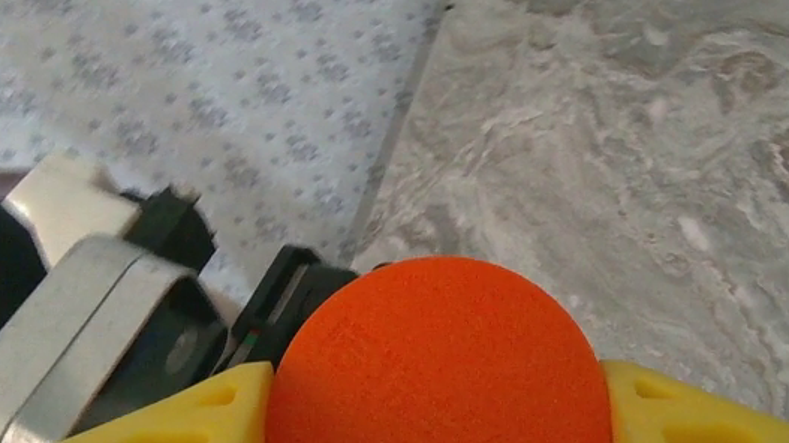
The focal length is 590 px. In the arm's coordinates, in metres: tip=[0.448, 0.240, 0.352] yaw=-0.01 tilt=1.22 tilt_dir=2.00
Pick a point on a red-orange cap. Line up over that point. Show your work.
Red-orange cap: at (440, 403)
Going straight down, the gripper lands at: (435, 398)
Gap right in the image ≈ 0.012 m
Gap up in the image ≈ -0.005 m
Image right, in the arm's axes = (cos(yaw), sin(yaw)) = (cos(-0.01), sin(-0.01)) = (1.000, -0.010)
Image up, in the arm's axes = (-sin(yaw), cos(yaw)) = (0.010, 1.000)
Move = gap right × image right + gap up × image up = 0.012 × (1.000, -0.010) + (-0.005) × (0.010, 1.000) = (0.012, -0.005) m
New position = tip + move = (0.448, 0.240) + (0.012, -0.005) = (0.460, 0.235) m
Distance to move = √(0.012² + (-0.005)²) = 0.013 m
Lined up before moving (within 0.02 m)? 0.013 < 0.02, so yes
